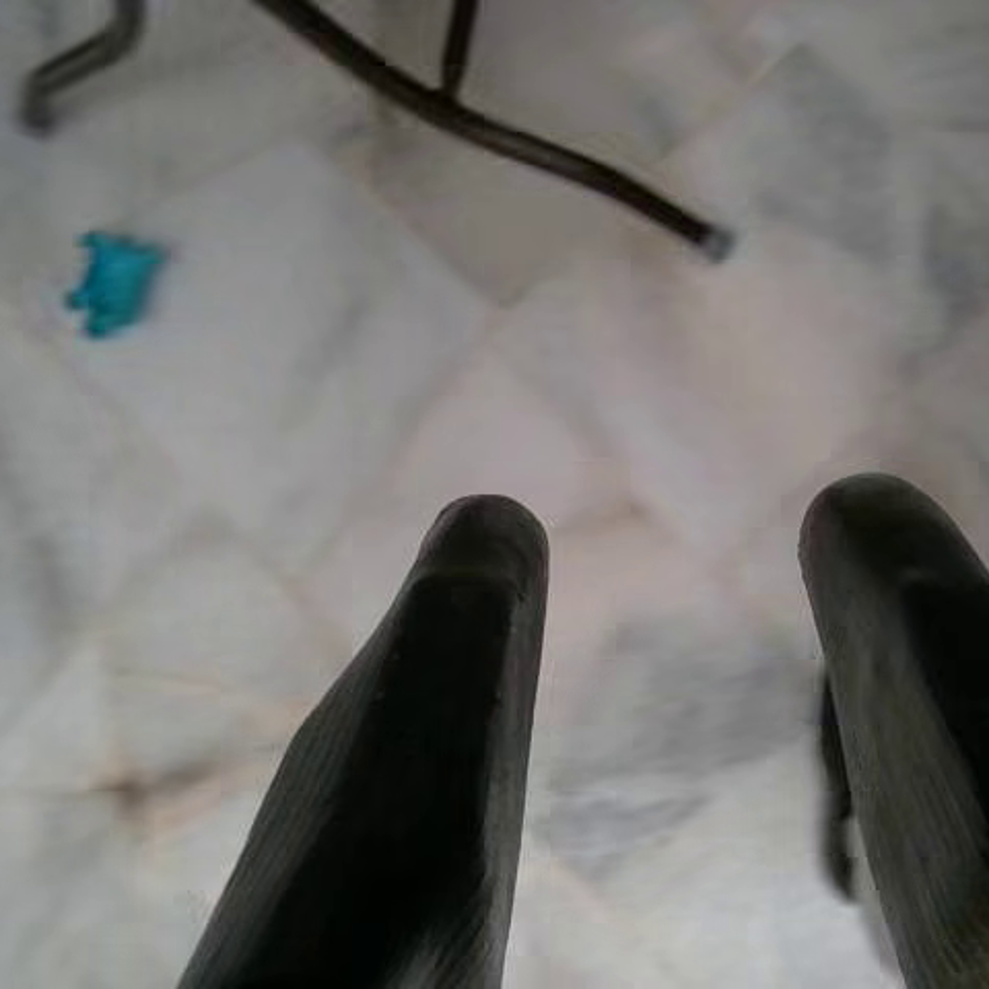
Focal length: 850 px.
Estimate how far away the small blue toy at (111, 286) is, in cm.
75.3
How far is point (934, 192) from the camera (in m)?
0.70
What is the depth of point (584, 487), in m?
0.66
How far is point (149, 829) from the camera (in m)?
0.66
